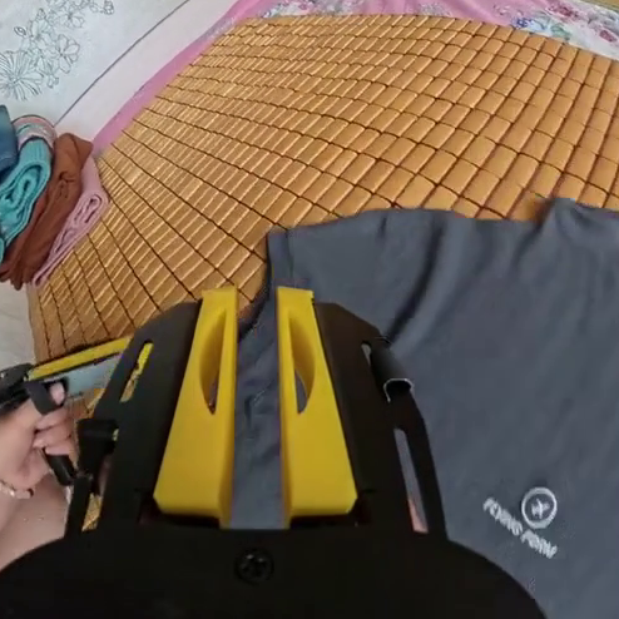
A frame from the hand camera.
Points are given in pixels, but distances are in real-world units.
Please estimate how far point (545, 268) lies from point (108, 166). 76.7 centimeters
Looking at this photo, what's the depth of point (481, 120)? 31.9 centimeters
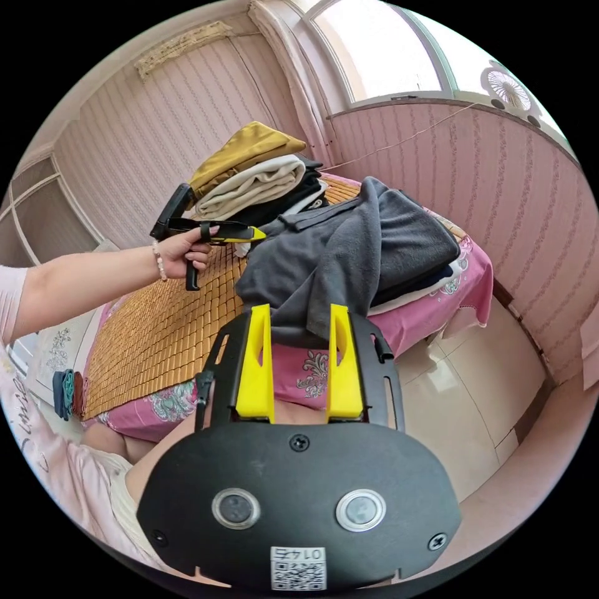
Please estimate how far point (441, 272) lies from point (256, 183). 43.0 centimeters
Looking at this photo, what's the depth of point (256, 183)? 35.8 centimeters
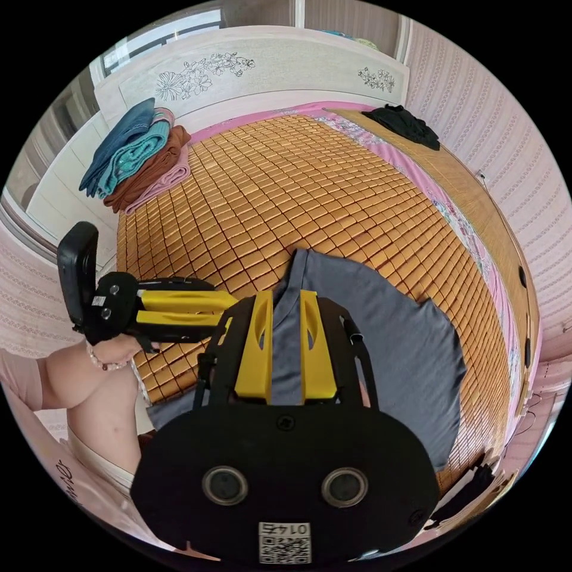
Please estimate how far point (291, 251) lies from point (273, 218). 8.2 centimeters
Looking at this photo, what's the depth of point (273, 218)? 30.1 centimeters
